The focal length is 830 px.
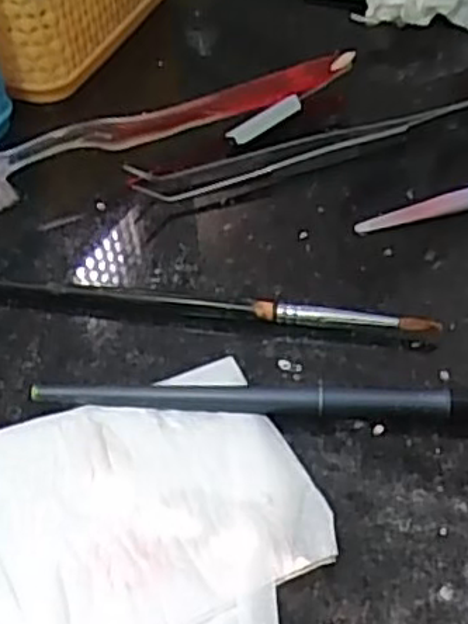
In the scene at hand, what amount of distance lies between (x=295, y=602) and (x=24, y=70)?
0.259m

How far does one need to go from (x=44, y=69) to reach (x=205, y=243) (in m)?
0.122

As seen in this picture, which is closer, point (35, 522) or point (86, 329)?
point (35, 522)

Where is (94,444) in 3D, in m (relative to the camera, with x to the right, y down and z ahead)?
(-0.039, 0.038, 0.233)

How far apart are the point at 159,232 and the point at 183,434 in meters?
0.097

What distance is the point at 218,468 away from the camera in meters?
0.227

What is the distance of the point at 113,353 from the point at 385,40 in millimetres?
223

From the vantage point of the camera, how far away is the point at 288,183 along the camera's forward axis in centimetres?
32.1

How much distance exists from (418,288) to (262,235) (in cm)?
6.0

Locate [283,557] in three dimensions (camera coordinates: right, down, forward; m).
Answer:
(0.012, 0.060, 0.201)

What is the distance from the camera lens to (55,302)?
0.279 m

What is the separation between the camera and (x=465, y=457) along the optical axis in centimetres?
23.0

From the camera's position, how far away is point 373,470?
0.228 m

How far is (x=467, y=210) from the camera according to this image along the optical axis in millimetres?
304

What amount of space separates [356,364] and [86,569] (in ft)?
0.335

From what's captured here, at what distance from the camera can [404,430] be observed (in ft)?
0.785

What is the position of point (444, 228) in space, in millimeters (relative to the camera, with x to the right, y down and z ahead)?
(75, -29, 298)

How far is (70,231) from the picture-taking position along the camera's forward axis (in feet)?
1.013

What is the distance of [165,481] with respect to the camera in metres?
0.224
